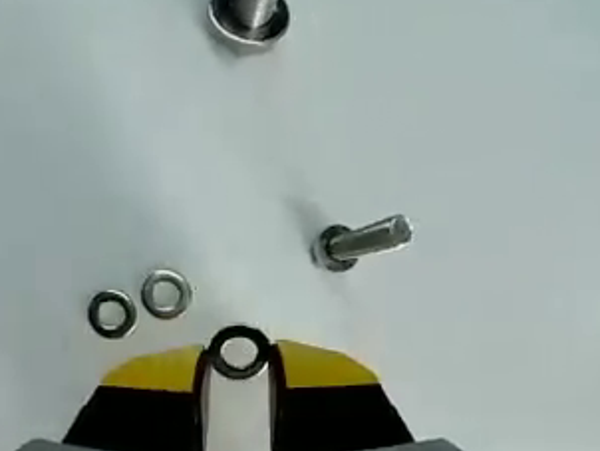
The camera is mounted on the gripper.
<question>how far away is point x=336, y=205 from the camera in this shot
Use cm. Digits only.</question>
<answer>18</answer>
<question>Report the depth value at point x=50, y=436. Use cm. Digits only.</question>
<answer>14</answer>
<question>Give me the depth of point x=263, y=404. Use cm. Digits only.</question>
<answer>16</answer>
